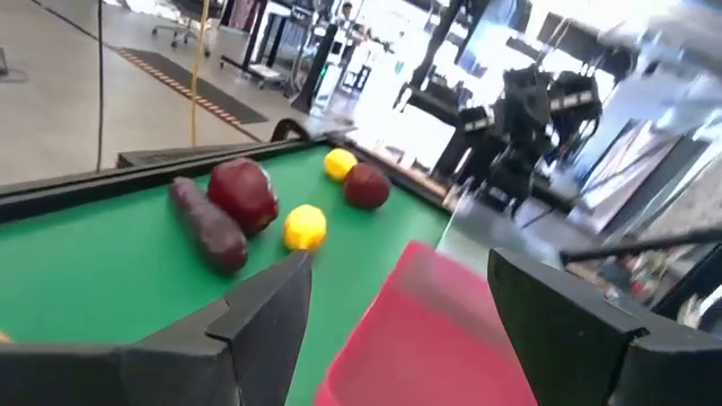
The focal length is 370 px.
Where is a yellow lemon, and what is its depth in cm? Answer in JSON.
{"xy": [305, 226], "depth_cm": 40.3}
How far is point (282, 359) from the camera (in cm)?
8.3
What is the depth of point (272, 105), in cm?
401.4
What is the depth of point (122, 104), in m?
2.479
